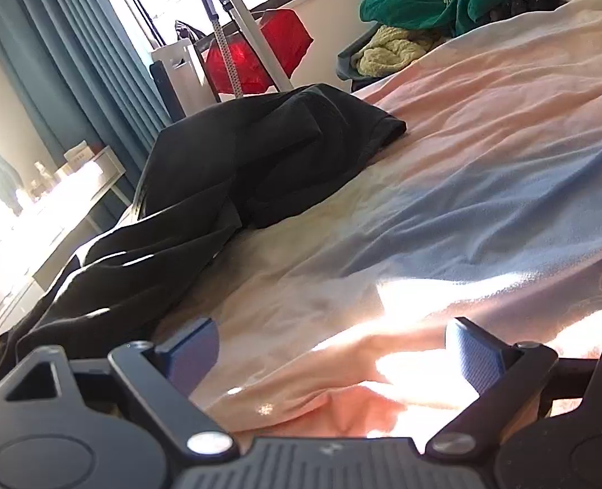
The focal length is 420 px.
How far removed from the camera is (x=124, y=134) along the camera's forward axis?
6.028ft

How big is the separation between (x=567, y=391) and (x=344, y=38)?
177.6cm

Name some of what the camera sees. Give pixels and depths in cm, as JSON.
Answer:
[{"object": "red-seated exercise machine", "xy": [260, 46], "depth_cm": 110.6}, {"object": "pastel sheet", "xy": [523, 191], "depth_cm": 29.1}]

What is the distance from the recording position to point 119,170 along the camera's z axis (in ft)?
5.998

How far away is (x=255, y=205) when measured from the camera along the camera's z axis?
1.557 ft

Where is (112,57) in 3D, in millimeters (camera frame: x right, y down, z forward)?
(-875, -831, 1634)

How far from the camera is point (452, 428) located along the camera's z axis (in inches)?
2.42

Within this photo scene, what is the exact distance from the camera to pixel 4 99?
167.0 centimetres

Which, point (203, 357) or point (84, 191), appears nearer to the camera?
point (203, 357)

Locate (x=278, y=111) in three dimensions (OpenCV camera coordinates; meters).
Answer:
(-0.030, -0.166, 0.507)

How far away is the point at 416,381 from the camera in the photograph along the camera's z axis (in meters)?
0.213

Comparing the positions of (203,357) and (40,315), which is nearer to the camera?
(203,357)

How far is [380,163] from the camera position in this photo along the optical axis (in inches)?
17.79

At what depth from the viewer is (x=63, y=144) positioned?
6.215ft

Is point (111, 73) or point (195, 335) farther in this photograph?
point (111, 73)

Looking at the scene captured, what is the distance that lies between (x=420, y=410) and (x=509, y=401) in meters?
0.146

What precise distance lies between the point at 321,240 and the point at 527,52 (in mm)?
392

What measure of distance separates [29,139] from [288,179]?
6.465 feet
